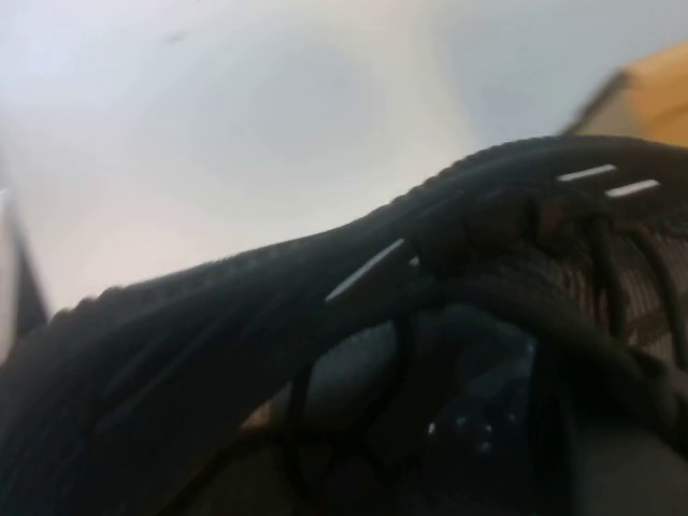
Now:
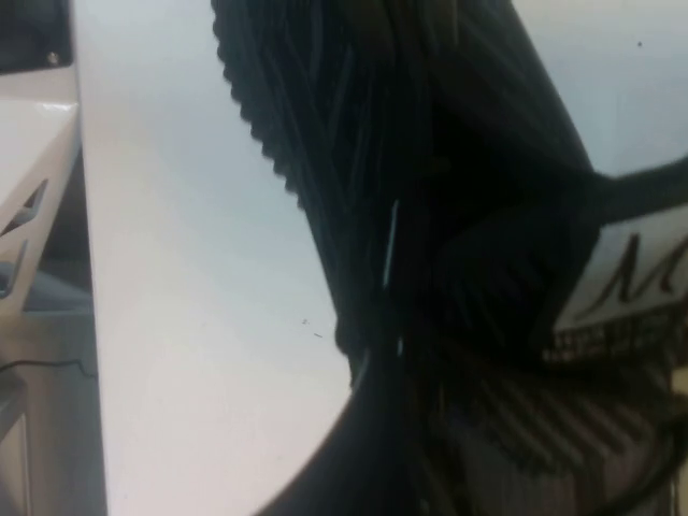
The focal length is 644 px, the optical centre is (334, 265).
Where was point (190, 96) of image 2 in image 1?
[91, 163]
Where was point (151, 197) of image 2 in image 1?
[85, 272]
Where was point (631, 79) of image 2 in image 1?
[496, 19]
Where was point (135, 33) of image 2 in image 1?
[18, 120]
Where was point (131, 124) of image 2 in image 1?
[43, 208]
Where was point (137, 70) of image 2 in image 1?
[30, 155]
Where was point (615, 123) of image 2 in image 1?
[494, 65]
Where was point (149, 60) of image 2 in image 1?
[40, 141]
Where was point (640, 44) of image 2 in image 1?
out of view
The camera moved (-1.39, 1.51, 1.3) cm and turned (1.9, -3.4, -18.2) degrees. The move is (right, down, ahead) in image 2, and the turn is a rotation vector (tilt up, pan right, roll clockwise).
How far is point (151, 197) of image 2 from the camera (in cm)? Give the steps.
Same point in image 1: (85, 272)
Lens distortion: small
Without the rotation = (85, 272) rotated by (-1.9, 3.4, 18.2) degrees = (134, 222)
Parallax in y = 222 − 197 = 25 px
Pixels from centre = 222 − 265 = -43 px
Depth = (focal length × move down − pixels from centre × move ahead) / parallax = (644 × 1.51 − (-43) × 1.3) / 25 = (972.44 − (-55.9)) / 25 = 1028.34 / 25 = 41.1 cm
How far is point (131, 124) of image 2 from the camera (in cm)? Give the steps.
Same point in image 1: (43, 208)
Lens distortion: small
Without the rotation = (43, 208) rotated by (-1.9, 3.4, 18.2) degrees = (116, 151)
Parallax in y = 151 − 124 = 27 px
Pixels from centre = 151 − 265 = -114 px
Depth = (focal length × move down − pixels from centre × move ahead) / parallax = (644 × 1.51 − (-114) × 1.3) / 27 = (972.44 − (-148.2)) / 27 = 1120.64 / 27 = 41.5 cm
